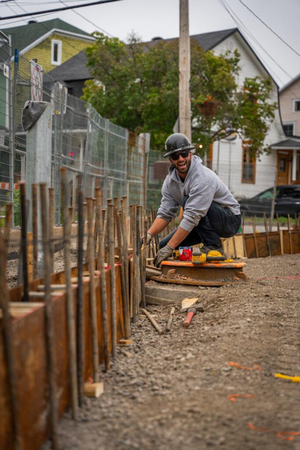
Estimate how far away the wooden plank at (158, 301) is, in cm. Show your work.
Edges: (145, 297), (176, 303)
True span ≈ 34.3 cm
Span in pixels = √((176 − 145)² + (303 − 297)²) = 32 px
Focal length ≈ 500 px
Distance = focal length × true span ÷ span in pixels = 500 × 34.3 ÷ 32 = 535.9 cm
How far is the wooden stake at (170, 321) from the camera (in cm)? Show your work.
Edges: (173, 307), (167, 332)
True span ≈ 23.8 cm
Span in pixels = √((173 − 167)² + (332 − 307)²) = 26 px
Distance = focal length × true span ÷ span in pixels = 500 × 23.8 ÷ 26 = 457.7 cm
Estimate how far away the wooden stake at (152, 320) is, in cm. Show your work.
Edges: (142, 308), (162, 333)
True span ≈ 29.5 cm
Span in pixels = √((162 − 142)² + (333 − 308)²) = 32 px
Distance = focal length × true span ÷ span in pixels = 500 × 29.5 ÷ 32 = 460.9 cm
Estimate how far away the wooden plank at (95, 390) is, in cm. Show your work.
Edges: (83, 389), (103, 389)
True span ≈ 11.4 cm
Span in pixels = 103 − 83 = 20 px
Distance = focal length × true span ÷ span in pixels = 500 × 11.4 ÷ 20 = 285.0 cm
